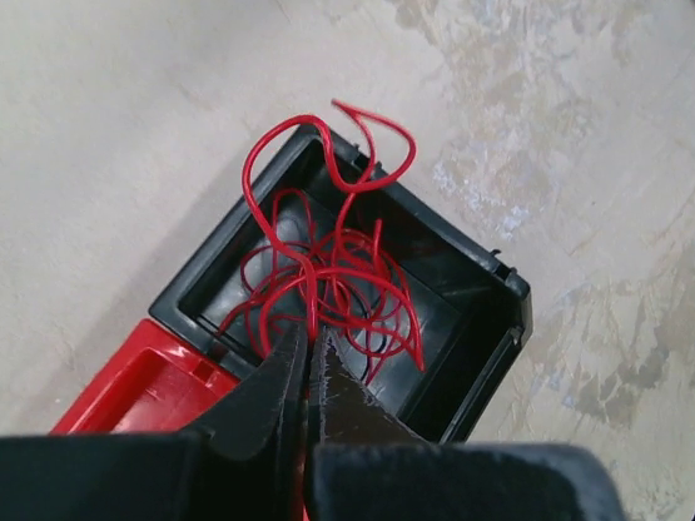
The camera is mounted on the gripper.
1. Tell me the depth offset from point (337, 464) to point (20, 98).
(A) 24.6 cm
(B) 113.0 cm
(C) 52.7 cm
(A)
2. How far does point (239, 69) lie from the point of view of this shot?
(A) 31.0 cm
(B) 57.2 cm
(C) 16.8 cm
(A)
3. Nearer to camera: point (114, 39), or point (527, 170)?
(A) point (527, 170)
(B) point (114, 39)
(B)
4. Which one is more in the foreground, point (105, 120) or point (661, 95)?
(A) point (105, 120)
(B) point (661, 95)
(A)
